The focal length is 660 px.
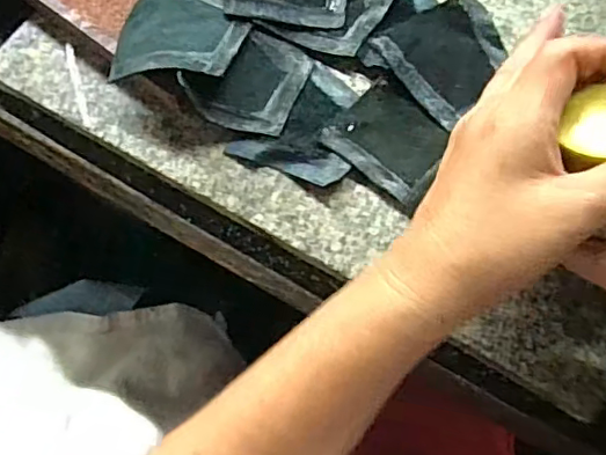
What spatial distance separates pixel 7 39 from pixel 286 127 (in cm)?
20.2

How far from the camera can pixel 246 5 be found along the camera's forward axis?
0.381 m

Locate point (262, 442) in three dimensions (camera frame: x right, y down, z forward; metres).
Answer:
(-0.016, 0.085, 0.276)

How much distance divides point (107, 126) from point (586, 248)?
275 millimetres

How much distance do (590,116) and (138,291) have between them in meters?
0.447

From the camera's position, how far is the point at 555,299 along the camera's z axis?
340 millimetres

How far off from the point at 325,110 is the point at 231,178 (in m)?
0.068

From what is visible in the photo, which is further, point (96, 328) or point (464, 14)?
point (96, 328)

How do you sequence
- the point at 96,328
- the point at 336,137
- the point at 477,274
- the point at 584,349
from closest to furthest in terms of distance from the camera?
the point at 477,274 < the point at 584,349 < the point at 336,137 < the point at 96,328

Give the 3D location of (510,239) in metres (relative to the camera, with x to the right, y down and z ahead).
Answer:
(0.079, 0.004, 0.249)

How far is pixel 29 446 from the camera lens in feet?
1.510

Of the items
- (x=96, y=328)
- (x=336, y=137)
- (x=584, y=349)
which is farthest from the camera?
(x=96, y=328)

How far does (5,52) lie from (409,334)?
32.4cm

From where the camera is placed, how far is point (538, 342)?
33.4cm

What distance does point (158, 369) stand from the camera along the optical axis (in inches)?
21.98

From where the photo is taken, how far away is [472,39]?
0.387 meters

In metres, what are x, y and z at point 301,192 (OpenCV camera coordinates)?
(0.000, -0.021, 0.371)

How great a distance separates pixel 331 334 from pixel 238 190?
13.1cm

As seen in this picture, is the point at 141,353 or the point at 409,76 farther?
the point at 141,353

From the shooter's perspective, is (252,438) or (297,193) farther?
(297,193)

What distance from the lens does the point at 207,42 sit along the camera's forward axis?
0.372 m

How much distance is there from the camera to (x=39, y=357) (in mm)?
544

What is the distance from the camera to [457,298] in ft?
0.841
